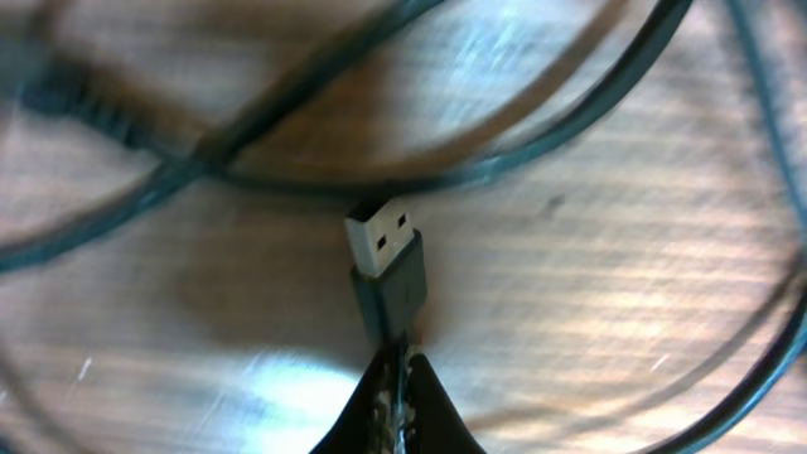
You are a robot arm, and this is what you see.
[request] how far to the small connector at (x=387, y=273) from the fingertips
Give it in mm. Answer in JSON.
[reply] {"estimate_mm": 29}
